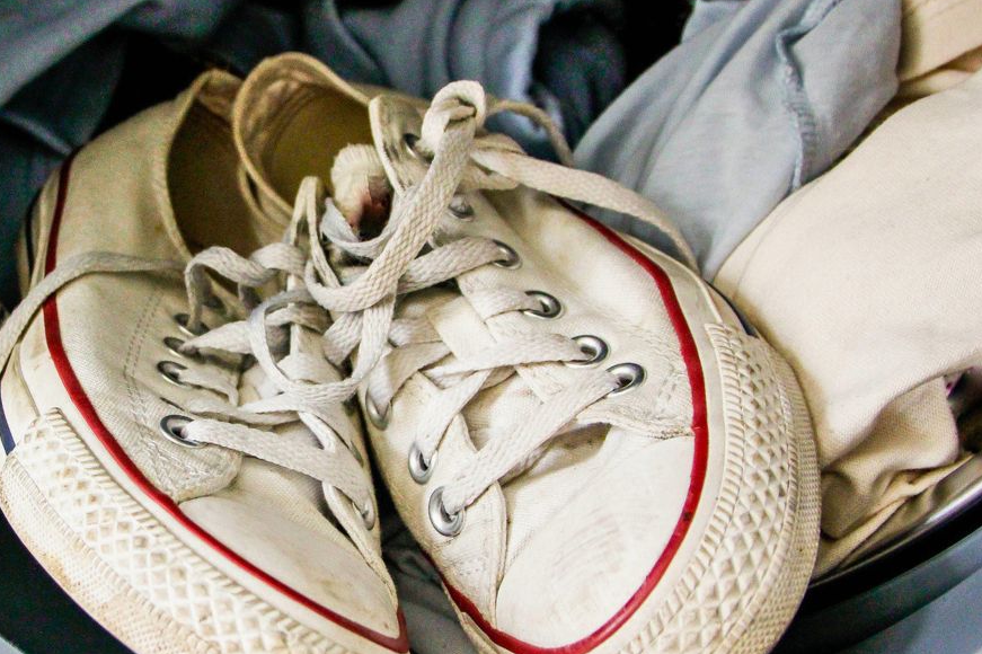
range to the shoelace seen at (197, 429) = 38.5 cm.
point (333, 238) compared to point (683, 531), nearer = Point (683, 531).
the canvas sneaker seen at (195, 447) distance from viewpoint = 38.3 cm.
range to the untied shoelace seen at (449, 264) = 41.7 cm.
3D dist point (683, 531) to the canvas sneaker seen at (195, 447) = 14.4 cm.
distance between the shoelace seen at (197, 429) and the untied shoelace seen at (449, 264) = 10.0 cm.
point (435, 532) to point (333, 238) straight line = 10.6 cm.
